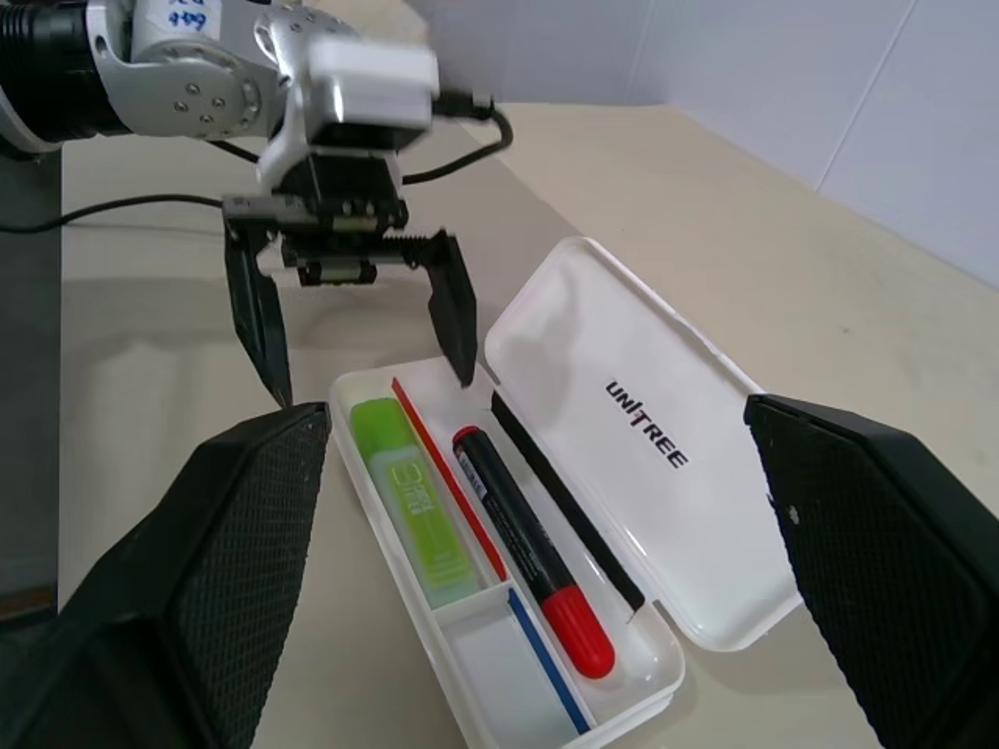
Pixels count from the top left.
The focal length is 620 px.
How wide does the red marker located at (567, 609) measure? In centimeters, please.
1.7 cm
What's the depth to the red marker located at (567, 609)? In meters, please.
0.251 m
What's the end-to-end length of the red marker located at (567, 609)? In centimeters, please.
12.9 cm
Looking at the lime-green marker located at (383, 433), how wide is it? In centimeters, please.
2.2 cm
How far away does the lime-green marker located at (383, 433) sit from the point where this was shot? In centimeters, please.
30.0 cm
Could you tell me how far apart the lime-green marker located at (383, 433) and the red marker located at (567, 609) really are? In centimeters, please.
11.9 cm
